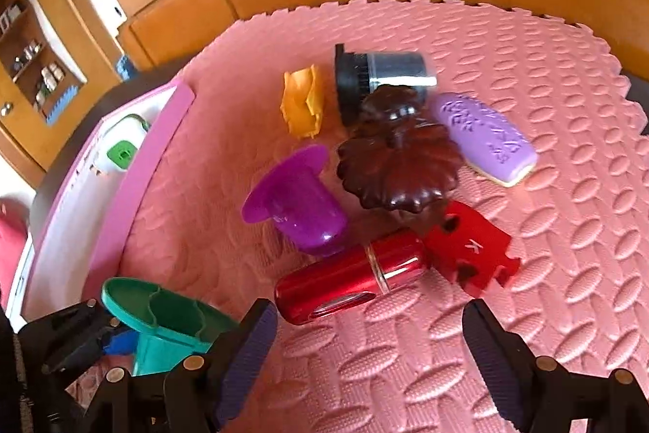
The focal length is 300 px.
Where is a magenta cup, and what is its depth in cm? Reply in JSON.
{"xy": [291, 195], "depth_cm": 14.0}
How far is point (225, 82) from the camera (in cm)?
28.7
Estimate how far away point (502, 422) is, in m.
0.10
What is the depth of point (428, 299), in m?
0.14
